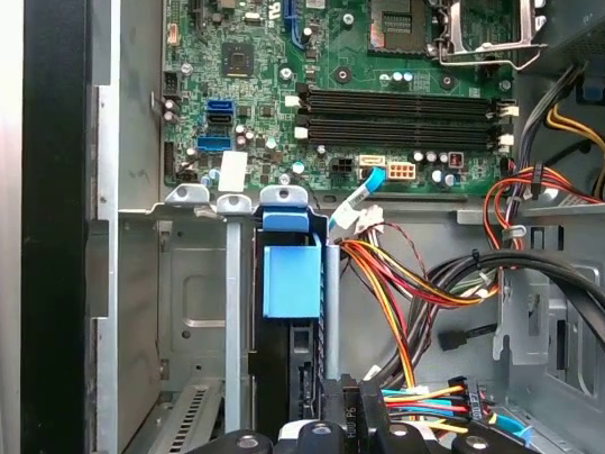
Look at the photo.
pixel 542,369 camera range (inches):
10.8
shallower of pixel 366,321 and pixel 540,443:
pixel 540,443
closest to lens, pixel 31,124 or pixel 154,278:
pixel 31,124
viewer distance to pixel 439,79 (inches):
12.1
